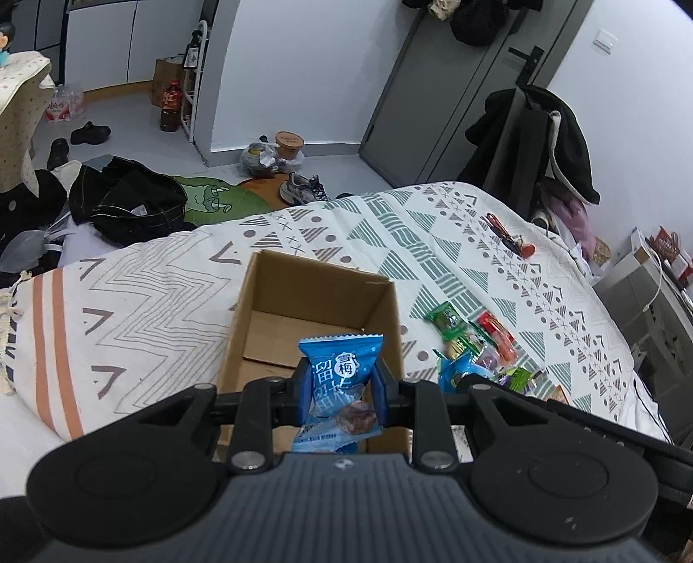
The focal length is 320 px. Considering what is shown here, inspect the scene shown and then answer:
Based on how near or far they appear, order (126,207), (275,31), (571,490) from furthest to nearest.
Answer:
1. (275,31)
2. (126,207)
3. (571,490)

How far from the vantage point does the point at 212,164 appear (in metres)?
1.302

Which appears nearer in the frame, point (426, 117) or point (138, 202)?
point (138, 202)

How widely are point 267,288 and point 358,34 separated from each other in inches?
56.39

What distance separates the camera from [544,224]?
2.792 feet

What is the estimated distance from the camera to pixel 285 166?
4.479 ft

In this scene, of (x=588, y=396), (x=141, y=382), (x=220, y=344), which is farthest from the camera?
(x=588, y=396)

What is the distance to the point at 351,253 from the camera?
19.85 inches

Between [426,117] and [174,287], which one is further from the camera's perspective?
[426,117]

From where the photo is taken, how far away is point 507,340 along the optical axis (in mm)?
451

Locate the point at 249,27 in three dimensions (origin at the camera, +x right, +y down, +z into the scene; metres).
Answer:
(-0.356, -0.998, 0.889)

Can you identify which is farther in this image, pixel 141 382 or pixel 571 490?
pixel 141 382

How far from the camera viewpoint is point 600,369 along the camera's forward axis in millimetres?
514

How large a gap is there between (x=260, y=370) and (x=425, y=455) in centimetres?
29.8

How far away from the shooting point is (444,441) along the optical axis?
0.066 meters

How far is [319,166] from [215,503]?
1.696 meters

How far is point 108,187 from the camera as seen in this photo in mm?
741

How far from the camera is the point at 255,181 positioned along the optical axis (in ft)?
4.282

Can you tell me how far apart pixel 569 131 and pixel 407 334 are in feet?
2.864

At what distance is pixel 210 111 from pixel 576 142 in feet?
4.562

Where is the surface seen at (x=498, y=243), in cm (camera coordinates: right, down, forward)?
(36.4, -10.6, 68.9)

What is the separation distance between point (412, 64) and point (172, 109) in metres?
1.261

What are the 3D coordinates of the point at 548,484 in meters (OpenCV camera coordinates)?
(0.040, 0.038, 0.045)
